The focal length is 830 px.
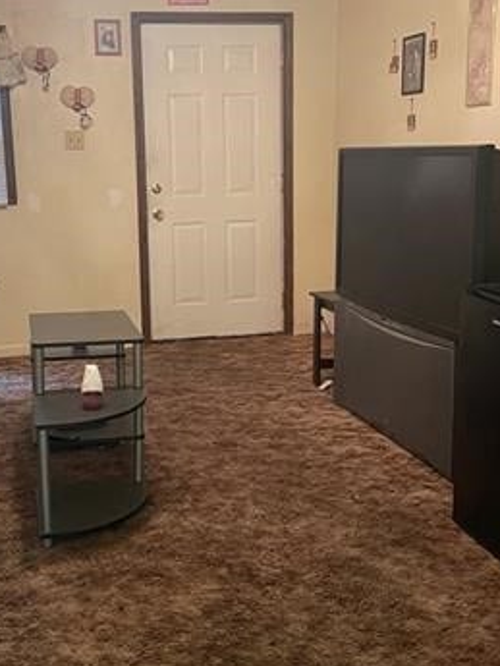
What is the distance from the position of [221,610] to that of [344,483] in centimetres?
103

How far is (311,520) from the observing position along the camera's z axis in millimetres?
3015

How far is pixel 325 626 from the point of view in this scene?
2.37 m

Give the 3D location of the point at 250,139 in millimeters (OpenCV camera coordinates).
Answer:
(-2, -1289, 5509)

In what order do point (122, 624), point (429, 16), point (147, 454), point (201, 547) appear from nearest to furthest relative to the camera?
1. point (122, 624)
2. point (201, 547)
3. point (147, 454)
4. point (429, 16)

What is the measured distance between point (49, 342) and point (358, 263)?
1569 millimetres

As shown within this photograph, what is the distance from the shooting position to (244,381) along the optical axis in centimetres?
471

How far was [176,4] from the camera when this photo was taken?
5176 millimetres

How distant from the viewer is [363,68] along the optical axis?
5.19 m

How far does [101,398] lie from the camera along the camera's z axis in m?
2.96

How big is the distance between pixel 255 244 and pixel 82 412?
3.02 meters

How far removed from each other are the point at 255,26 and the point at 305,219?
4.32 feet

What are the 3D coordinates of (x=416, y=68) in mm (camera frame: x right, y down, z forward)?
(904, -1447, 4558)

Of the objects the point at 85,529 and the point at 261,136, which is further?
the point at 261,136

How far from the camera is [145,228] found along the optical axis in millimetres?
5429

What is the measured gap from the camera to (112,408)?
2917mm

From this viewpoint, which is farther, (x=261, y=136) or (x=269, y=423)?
(x=261, y=136)

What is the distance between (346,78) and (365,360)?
7.64 feet

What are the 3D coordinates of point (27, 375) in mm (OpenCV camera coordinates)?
(-1321, 252, 4881)

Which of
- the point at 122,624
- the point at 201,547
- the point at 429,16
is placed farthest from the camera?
the point at 429,16

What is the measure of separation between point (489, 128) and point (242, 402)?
1.80 meters

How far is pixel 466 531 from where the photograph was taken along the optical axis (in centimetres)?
293

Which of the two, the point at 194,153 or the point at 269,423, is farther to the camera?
the point at 194,153
